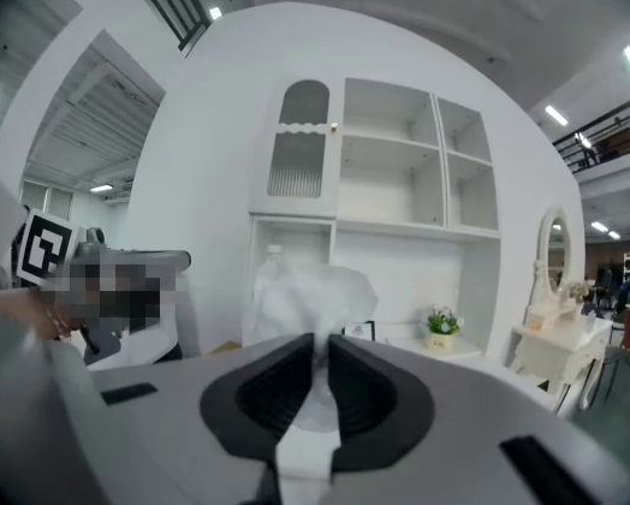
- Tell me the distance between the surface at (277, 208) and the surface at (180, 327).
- ~0.93 m
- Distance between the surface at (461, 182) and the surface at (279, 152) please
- ~0.89 m
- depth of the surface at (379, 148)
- ~0.63 m
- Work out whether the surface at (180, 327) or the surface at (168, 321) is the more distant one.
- The surface at (180, 327)
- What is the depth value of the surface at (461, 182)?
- ~0.73 m
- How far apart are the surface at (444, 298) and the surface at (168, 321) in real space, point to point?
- ~1.30 m
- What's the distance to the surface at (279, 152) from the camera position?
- ~0.58 m
